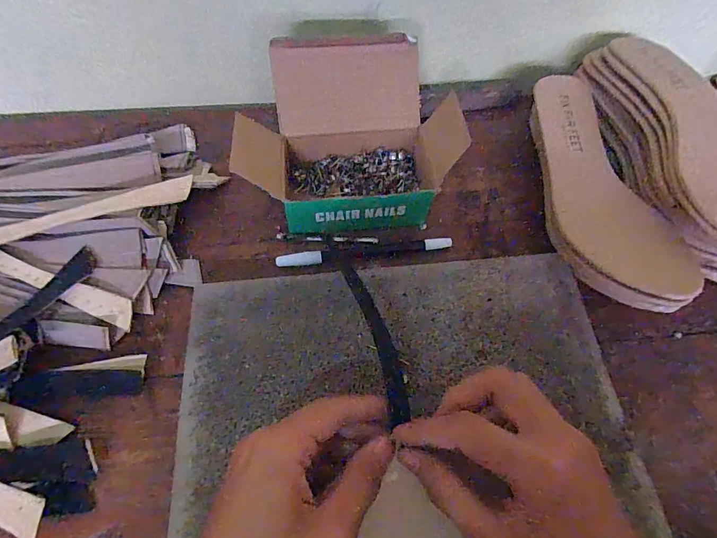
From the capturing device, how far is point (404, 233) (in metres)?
0.339

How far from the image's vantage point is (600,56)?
14.46 inches

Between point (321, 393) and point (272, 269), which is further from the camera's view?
point (272, 269)

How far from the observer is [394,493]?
23.6cm

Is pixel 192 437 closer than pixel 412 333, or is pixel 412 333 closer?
pixel 192 437

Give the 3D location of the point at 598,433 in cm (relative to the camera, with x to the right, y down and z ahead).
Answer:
(15.7, 10.7, 26.1)

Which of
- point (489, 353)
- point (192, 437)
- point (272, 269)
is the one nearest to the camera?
point (192, 437)

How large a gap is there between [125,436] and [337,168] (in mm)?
259

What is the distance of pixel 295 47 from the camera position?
31.2 cm

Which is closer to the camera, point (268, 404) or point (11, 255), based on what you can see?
point (268, 404)

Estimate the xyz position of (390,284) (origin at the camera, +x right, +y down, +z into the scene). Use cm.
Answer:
(2.5, 1.2, 31.0)

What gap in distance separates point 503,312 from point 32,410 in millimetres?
327

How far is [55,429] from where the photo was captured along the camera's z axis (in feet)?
0.862

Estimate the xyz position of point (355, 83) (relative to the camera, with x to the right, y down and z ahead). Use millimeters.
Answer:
(-3, -154, 333)

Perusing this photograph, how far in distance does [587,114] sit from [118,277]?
0.418 metres

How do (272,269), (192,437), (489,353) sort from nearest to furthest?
1. (192,437)
2. (489,353)
3. (272,269)

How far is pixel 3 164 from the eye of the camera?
0.363m

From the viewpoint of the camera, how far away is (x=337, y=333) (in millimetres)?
291

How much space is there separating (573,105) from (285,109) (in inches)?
10.20

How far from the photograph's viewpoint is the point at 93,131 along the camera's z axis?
393 mm

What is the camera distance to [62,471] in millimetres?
250

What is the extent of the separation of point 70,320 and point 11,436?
0.252ft

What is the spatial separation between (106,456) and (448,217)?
310 millimetres
